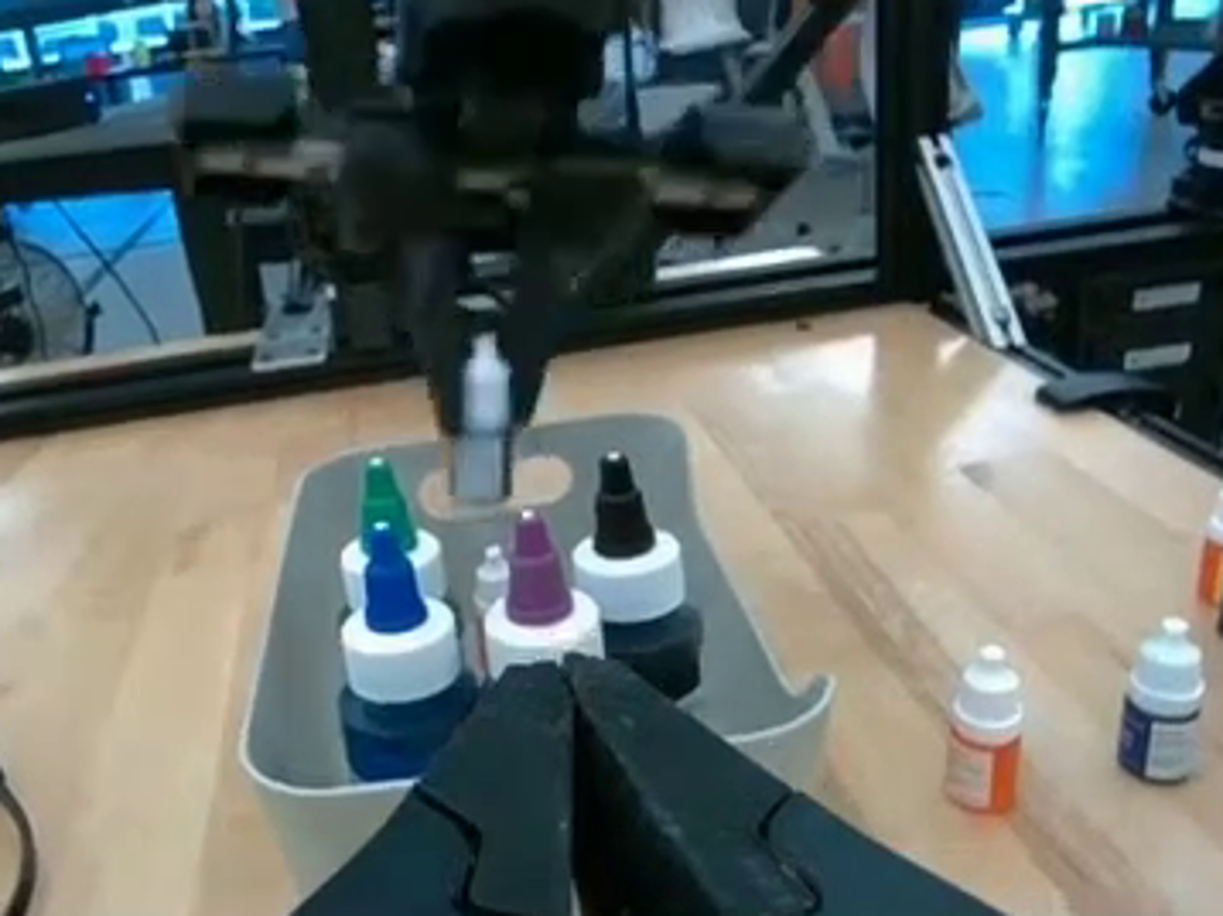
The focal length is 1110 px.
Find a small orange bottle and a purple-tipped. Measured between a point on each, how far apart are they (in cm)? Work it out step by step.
Small orange bottle: pixel (992, 705), depth ≈ 31.2 cm
Purple-tipped: pixel (544, 603), depth ≈ 25.7 cm
Offset across the image ≈ 13.6 cm
Depth offset = 31.2 − 25.7 = 5.5 cm
Total distance = √(offset across the image² + depth offset²) = √(13.6² + 5.5²) = 14.7 cm
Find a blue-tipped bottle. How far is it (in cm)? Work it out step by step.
Pixel: (415, 688)
Opposite edges: (343, 652), (459, 652)
Size in pixels = 459 − 343 = 116 px
True size ≈ 2.8 cm
Distance = focal length × true size ÷ size in pixels = 1110 × 2.8 ÷ 116 = 26.8 cm
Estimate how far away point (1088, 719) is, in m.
0.351
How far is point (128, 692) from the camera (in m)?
0.440
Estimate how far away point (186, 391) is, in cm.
73.7
